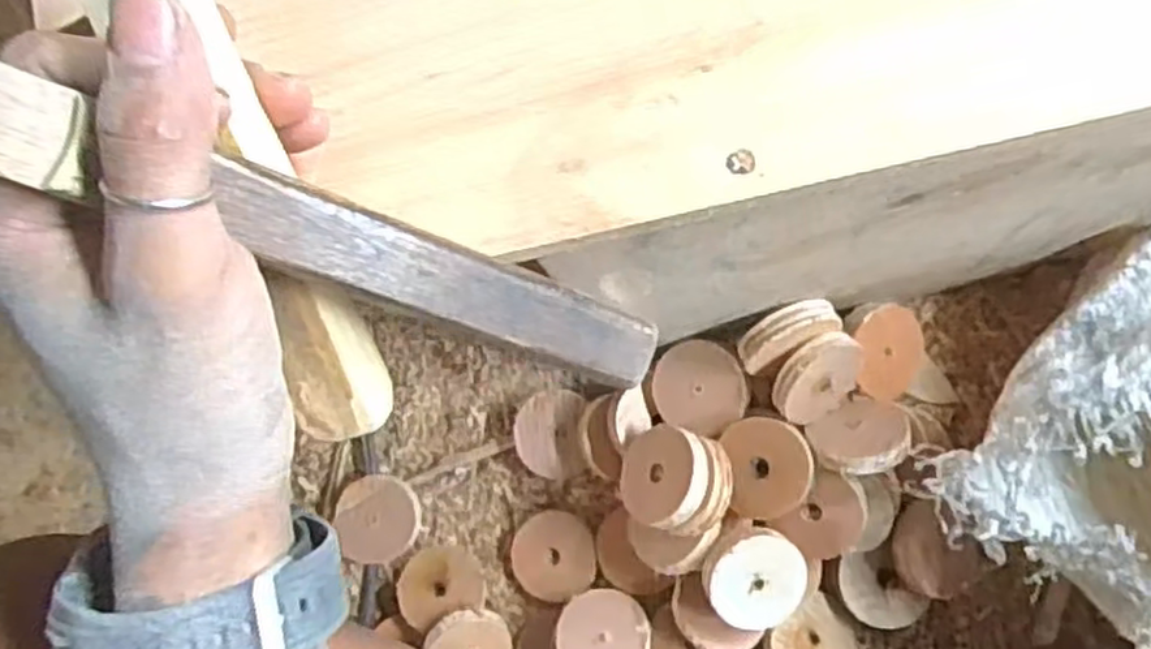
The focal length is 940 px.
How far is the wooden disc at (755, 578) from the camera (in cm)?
48.0
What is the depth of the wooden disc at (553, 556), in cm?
54.8
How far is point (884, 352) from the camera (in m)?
0.503
